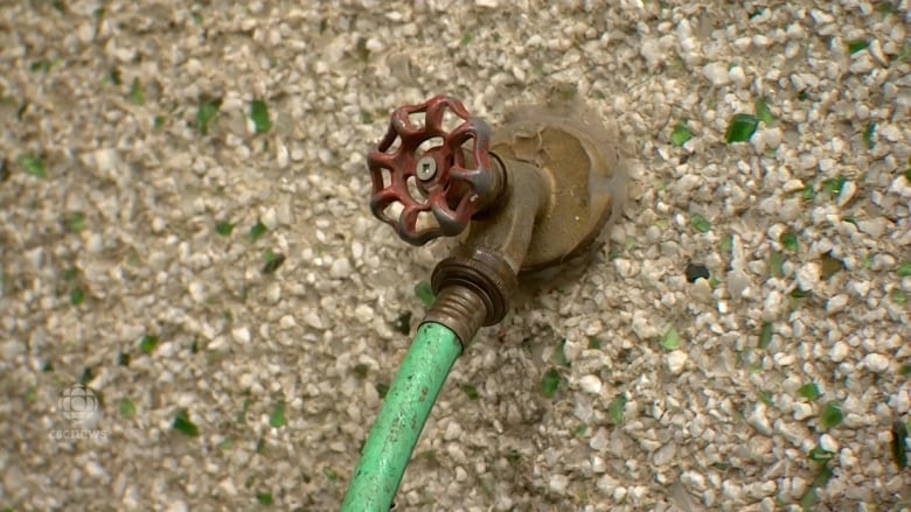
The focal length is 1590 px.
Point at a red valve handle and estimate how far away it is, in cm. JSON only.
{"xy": [433, 170], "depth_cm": 61.9}
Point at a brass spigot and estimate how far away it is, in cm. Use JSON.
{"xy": [494, 196], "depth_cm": 63.7}
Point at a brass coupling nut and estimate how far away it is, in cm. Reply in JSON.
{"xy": [479, 280], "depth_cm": 63.5}
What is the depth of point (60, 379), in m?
0.777
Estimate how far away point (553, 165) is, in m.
0.680
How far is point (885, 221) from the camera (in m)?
0.634
